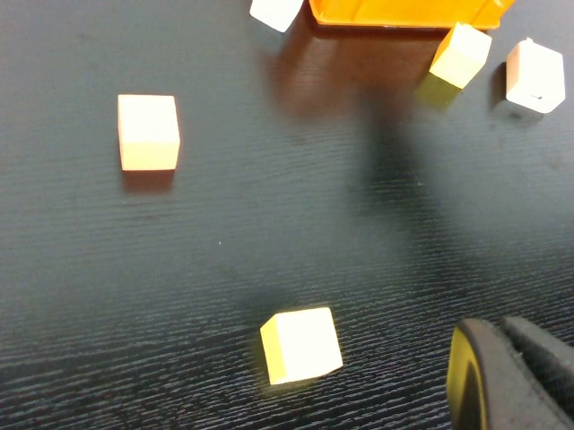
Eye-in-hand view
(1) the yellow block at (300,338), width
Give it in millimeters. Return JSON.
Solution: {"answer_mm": 46}
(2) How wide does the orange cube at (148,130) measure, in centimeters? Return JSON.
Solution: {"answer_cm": 3.8}
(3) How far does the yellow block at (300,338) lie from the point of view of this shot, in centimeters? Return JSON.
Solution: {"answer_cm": 31.7}
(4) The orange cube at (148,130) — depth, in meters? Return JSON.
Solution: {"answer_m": 0.354}
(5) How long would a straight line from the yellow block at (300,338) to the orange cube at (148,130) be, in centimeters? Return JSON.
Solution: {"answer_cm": 16.5}
